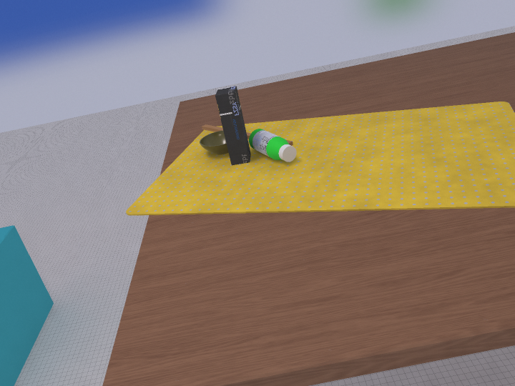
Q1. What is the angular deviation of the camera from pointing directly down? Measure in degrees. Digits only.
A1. 63

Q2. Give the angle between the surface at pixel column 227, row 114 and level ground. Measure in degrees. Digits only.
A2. 90

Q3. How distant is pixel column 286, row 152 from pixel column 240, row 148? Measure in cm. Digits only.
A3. 10

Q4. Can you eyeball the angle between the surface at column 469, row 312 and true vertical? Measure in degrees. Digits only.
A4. 90

